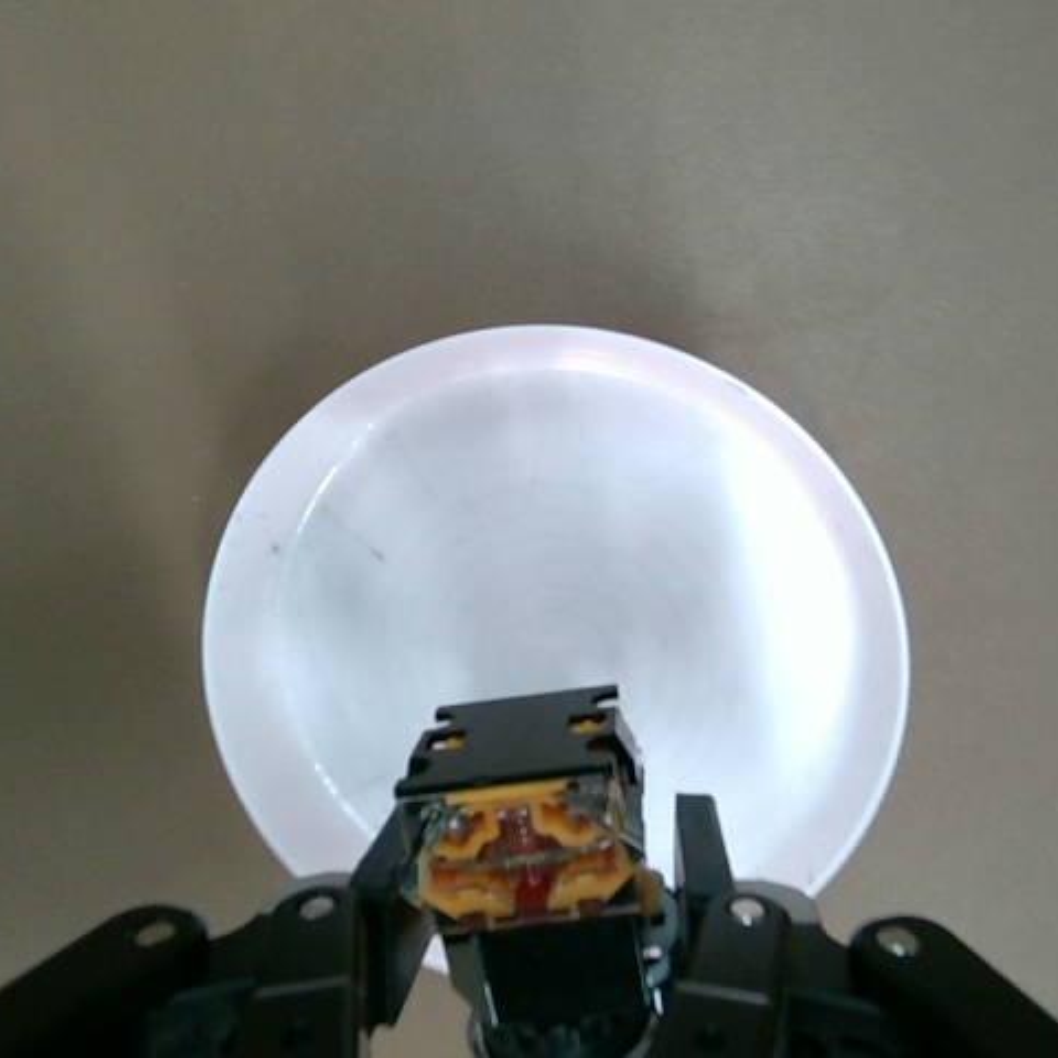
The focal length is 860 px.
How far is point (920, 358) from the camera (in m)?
0.217
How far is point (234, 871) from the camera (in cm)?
25.8
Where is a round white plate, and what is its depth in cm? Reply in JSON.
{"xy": [519, 508], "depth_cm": 22.1}
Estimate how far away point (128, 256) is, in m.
0.219
